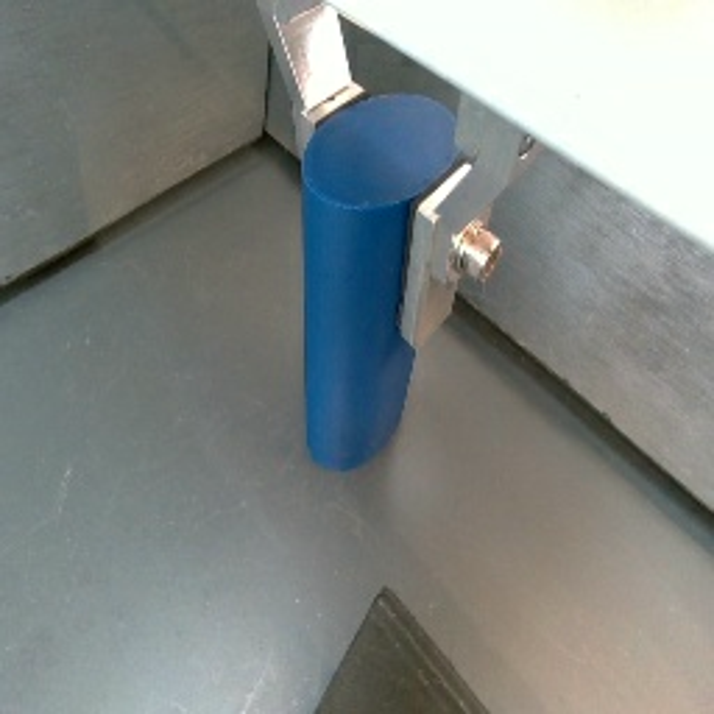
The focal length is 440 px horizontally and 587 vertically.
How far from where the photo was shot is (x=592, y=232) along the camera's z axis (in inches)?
7.78

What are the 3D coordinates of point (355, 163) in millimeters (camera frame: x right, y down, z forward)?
(2, -41, 120)

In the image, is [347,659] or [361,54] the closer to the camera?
[347,659]

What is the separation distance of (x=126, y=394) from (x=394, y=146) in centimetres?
14.4

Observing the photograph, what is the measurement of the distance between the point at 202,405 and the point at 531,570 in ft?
0.48

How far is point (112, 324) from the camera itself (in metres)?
0.21

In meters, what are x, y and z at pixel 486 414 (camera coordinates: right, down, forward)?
(0.064, 0.019, 0.204)

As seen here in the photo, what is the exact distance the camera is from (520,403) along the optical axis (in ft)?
0.68

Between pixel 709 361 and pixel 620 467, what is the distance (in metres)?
0.05

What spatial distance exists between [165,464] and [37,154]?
141 mm

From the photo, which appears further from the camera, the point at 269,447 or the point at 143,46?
the point at 143,46

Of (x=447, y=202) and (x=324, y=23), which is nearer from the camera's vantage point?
(x=447, y=202)

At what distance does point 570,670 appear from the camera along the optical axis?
153mm

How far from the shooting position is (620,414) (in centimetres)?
18.9

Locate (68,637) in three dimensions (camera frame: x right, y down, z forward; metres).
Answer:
(-0.095, 0.071, 0.147)

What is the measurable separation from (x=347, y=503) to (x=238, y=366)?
7.2cm

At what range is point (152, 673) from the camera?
0.472ft

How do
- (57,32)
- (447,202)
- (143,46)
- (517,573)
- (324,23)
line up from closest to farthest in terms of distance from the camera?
(447,202) < (324,23) < (517,573) < (57,32) < (143,46)

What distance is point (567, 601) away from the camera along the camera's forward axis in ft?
0.54

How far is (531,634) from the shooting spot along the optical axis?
0.16 m

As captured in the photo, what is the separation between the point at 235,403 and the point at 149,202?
4.93 inches

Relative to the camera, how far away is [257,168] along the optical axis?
0.28 m

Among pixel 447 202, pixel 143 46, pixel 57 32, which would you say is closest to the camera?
pixel 447 202
